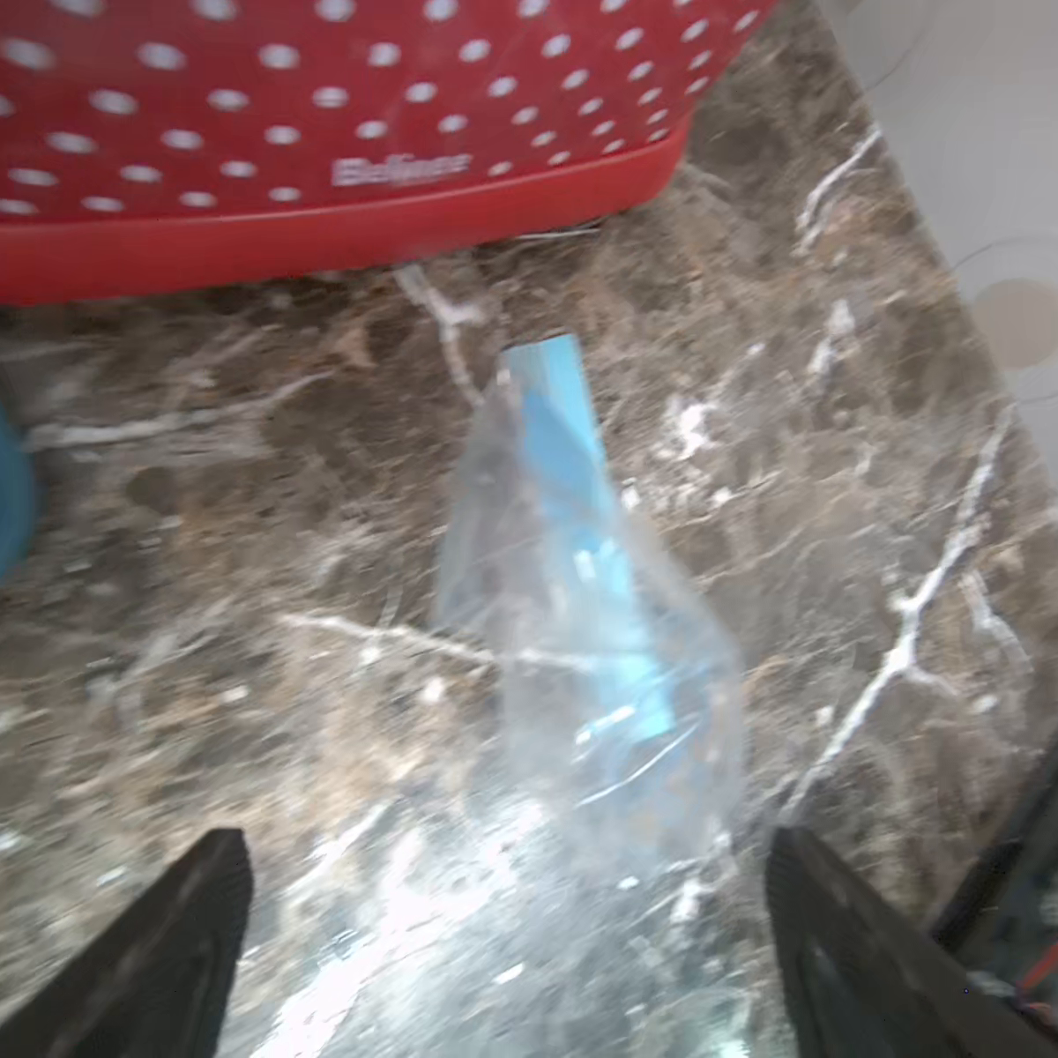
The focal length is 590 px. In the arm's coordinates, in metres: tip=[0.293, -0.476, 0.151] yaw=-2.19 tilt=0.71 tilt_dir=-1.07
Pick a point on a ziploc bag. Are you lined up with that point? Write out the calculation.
Ziploc bag: pixel (670, 670)
Going straight down, the gripper lands at: (381, 732)
Gap right in the image ~ 0.123 m
Gap up in the image ~ 0.018 m
Image right, in the arm's axes = (cos(yaw), sin(yaw)) = (cos(-2.19), sin(-2.19)) = (-0.580, -0.814)
Image up, in the arm's axes = (-sin(yaw), cos(yaw)) = (0.814, -0.580)
Move = gap right * image right + gap up * image up = 0.123 * (-0.580, -0.814) + 0.018 * (0.814, -0.580) = (-0.057, -0.111) m
New position = tip + move = (0.293, -0.476) + (-0.057, -0.111) = (0.236, -0.587) m
Length of the move = sqrt((-0.057)**2 + (-0.111)**2) = 0.125 m
Lined up (within 0.02 m)? 0.125 >= 0.02, so no
